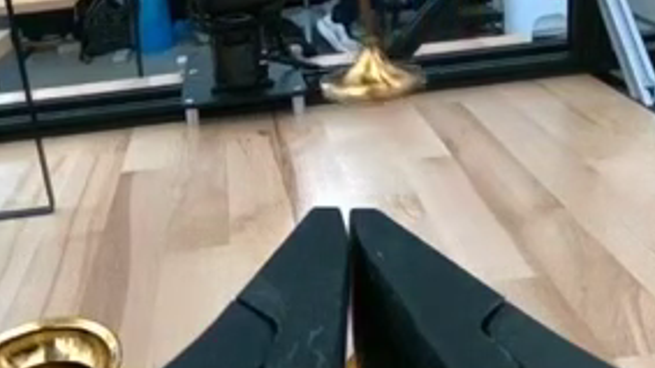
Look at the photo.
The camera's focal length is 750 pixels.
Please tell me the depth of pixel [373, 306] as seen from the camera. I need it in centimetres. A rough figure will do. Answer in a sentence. Pixel [373, 306] sits 9 cm from the camera.
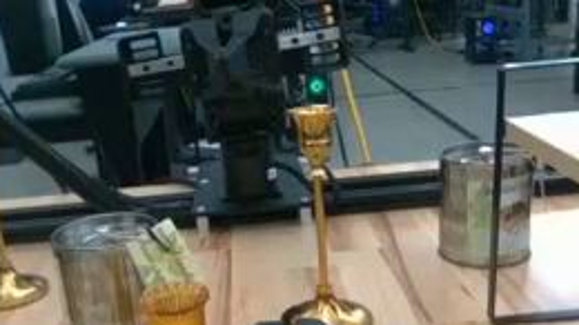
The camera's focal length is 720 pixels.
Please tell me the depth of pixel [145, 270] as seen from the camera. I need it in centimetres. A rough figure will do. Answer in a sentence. Pixel [145, 270] sits 47 cm from the camera.
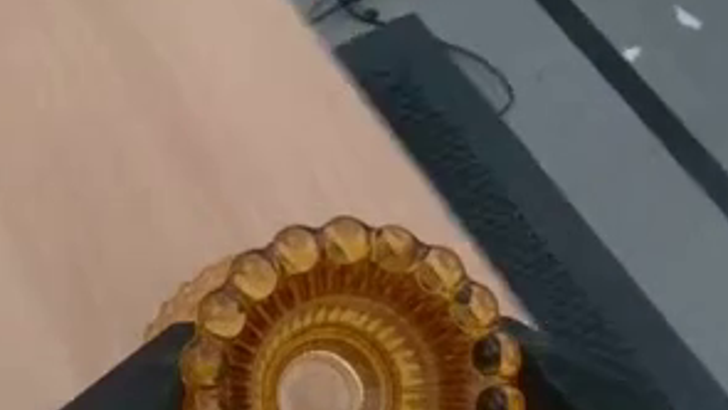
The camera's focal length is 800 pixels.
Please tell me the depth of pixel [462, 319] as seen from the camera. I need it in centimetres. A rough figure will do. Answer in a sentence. Pixel [462, 319] sits 10 cm from the camera.
